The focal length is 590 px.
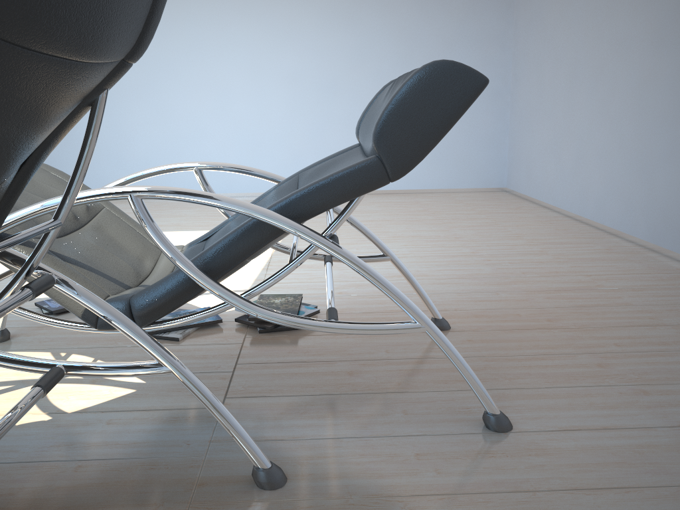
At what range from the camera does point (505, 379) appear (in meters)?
1.87

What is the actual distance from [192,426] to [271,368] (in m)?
0.42

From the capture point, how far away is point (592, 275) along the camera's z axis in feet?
9.96

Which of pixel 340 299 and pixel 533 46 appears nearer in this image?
pixel 340 299

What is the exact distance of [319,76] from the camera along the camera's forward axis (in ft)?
19.7

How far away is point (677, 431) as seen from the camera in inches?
61.1

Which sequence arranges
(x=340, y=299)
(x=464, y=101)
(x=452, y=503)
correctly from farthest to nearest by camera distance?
(x=340, y=299), (x=464, y=101), (x=452, y=503)

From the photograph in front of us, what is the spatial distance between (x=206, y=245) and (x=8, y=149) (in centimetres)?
120

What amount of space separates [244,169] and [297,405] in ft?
2.94

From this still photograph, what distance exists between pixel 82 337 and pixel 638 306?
7.60ft

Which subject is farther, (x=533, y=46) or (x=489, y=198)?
(x=489, y=198)

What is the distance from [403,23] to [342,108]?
103cm

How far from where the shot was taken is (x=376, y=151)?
1.44m

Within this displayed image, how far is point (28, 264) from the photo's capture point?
45.6 inches

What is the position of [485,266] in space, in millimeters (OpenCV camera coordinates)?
(806, 64, 3255)

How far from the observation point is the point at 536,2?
5.35 metres

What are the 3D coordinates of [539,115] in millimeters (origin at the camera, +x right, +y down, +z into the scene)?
(1808, -1261, 5336)

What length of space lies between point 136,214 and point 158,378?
717 mm

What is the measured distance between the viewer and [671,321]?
2.37 meters

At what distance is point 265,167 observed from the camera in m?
6.21

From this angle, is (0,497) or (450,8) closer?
(0,497)

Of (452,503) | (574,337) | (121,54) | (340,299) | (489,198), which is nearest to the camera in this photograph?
(121,54)

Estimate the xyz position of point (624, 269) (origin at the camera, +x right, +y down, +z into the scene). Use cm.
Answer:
(152, 8, 314)
